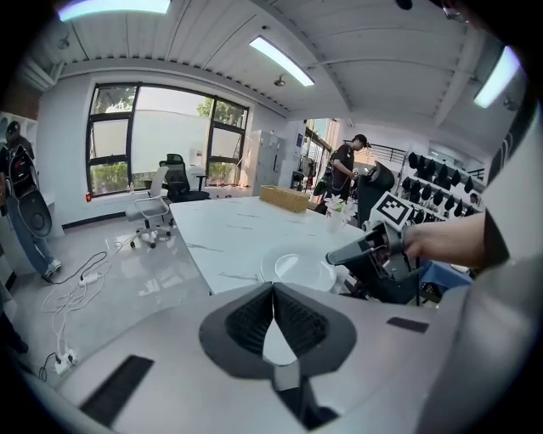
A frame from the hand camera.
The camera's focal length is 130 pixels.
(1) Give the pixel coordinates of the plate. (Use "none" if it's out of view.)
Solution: 297,267
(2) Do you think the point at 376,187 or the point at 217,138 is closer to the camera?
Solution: point at 376,187
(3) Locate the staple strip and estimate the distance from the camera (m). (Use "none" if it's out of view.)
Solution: none
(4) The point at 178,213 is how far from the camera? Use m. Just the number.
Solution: 0.44
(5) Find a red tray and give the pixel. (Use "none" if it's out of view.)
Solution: none
